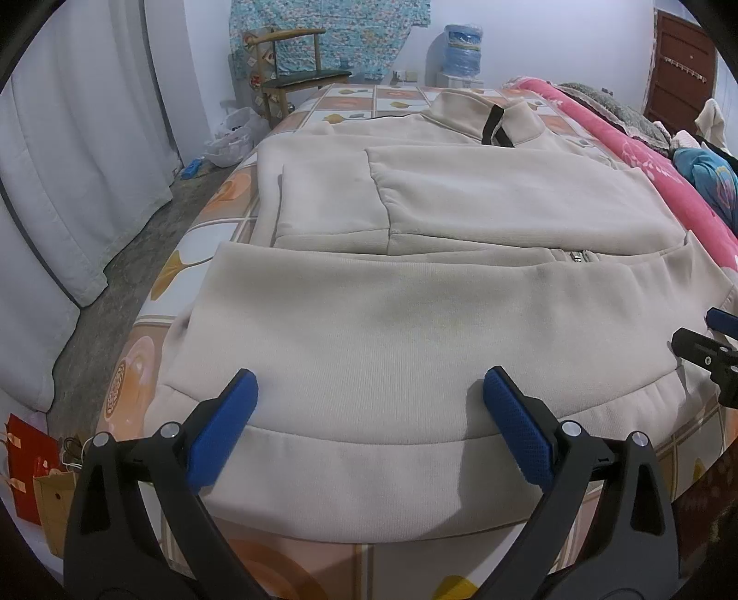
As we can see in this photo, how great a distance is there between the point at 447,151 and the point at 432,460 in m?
0.238

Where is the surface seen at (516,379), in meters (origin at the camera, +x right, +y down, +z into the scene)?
(0.067, 0.039, 0.112)

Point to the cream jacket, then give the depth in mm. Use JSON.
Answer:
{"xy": [415, 296], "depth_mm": 137}

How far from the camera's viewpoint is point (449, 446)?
0.099m

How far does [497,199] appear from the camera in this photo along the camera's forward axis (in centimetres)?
18.7

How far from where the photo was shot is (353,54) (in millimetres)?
1438

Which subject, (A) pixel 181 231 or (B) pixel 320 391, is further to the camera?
(A) pixel 181 231

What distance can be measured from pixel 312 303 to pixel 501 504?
0.413 ft

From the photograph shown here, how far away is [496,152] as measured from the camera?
230 millimetres

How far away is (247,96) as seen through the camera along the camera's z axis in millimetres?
1529

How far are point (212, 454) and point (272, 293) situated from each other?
8.6cm

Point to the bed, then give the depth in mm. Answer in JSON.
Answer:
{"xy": [360, 99], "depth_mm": 431}

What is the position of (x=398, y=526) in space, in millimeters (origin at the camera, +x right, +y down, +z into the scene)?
(11, 89, 81)

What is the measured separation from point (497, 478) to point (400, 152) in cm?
24.0

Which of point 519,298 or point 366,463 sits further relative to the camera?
point 519,298

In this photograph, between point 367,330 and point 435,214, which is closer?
point 367,330

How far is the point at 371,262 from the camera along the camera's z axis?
139mm

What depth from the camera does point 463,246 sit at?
0.483 ft

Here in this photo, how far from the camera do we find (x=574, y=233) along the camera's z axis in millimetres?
156
